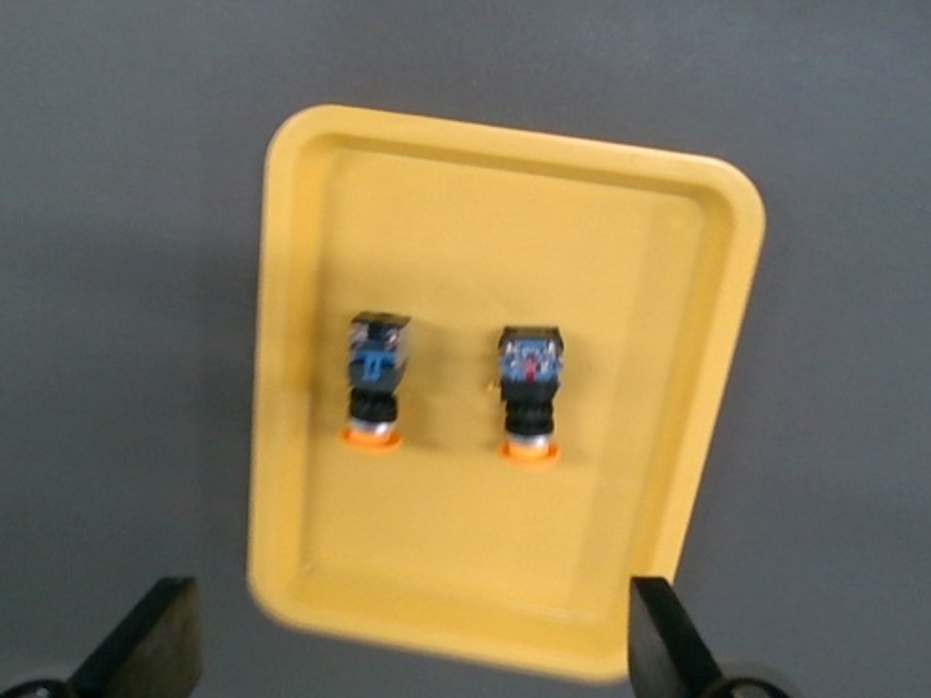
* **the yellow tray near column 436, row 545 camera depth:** 0.492 meters
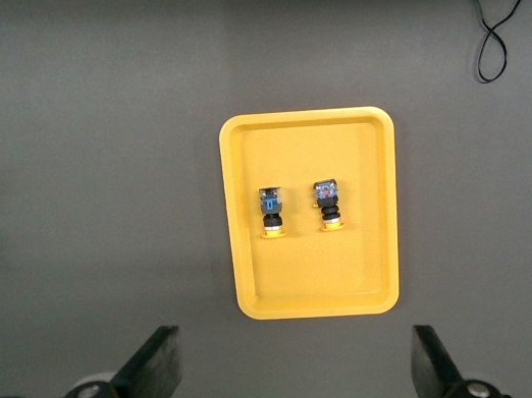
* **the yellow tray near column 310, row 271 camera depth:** 0.668 meters
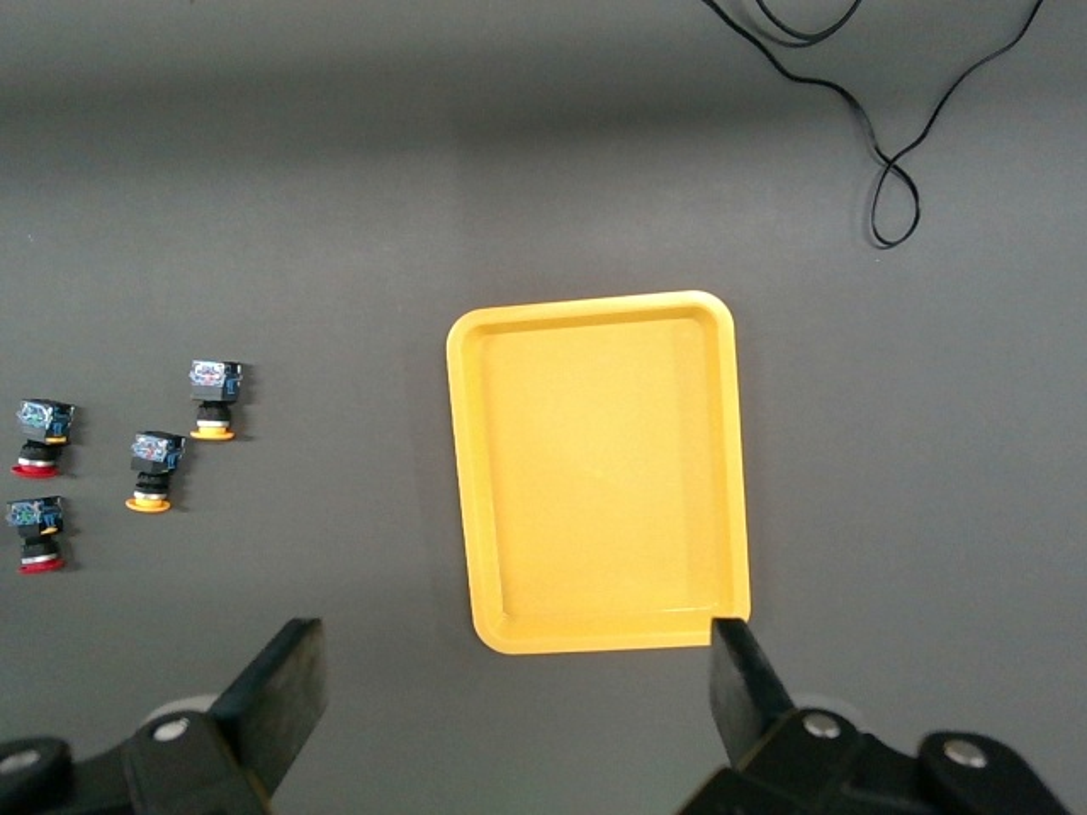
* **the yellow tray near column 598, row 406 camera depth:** 0.637 meters
